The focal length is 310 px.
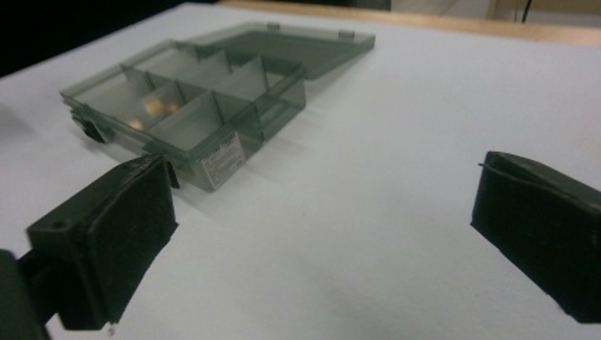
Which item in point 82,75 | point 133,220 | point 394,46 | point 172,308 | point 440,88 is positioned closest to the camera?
point 133,220

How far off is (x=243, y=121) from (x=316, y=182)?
68 mm

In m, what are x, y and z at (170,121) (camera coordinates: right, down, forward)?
(-0.096, -0.036, 0.228)

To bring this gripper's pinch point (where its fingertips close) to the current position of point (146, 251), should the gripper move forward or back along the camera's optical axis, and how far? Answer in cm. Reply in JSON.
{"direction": "back", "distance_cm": 4.1}

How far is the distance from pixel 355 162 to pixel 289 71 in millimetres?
108

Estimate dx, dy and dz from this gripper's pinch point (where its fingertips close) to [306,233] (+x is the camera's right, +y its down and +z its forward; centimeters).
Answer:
(-0.5, 3.1, 6.8)

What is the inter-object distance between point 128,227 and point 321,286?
0.112 m

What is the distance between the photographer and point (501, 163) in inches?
3.09

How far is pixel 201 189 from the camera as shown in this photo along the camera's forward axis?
0.224 metres

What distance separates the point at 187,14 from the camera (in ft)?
1.907

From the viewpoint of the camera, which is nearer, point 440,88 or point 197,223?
point 197,223

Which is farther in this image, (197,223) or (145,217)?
(197,223)

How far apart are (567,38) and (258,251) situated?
35.5cm

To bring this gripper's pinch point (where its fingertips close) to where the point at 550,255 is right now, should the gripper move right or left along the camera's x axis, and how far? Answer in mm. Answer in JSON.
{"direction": "right", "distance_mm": 44}

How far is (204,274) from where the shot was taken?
0.172 metres

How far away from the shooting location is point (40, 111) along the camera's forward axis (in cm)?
36.3

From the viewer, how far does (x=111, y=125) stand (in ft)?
0.802

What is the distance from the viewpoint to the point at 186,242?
191 mm

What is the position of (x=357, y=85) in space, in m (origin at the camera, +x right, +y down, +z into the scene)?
(0.056, -0.081, 0.298)

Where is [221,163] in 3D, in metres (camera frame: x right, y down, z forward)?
(-0.055, -0.004, 0.218)

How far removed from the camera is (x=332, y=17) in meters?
0.444

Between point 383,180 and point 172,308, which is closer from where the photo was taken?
point 172,308

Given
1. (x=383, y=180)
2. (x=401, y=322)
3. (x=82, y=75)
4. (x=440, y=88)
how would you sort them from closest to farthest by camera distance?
(x=401, y=322), (x=383, y=180), (x=440, y=88), (x=82, y=75)

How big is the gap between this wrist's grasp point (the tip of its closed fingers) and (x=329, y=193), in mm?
91

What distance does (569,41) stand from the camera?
0.290 metres

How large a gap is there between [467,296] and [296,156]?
0.142 metres

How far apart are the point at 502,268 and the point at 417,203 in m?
0.053
